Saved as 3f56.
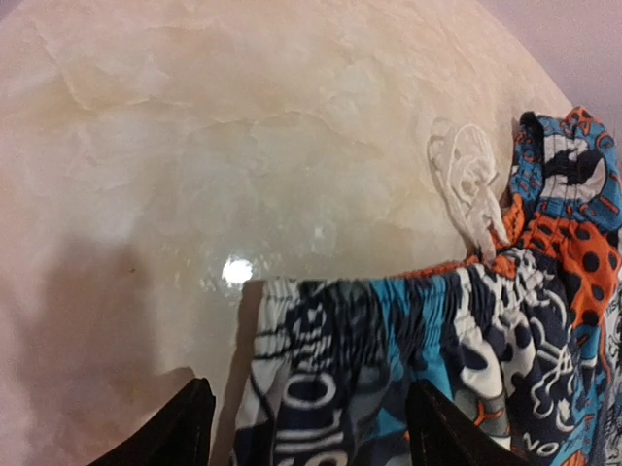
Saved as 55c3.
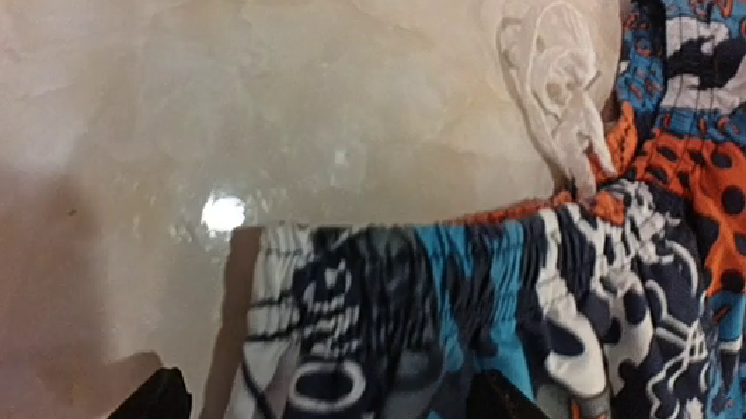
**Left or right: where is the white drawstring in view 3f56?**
right

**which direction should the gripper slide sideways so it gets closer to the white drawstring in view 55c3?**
right

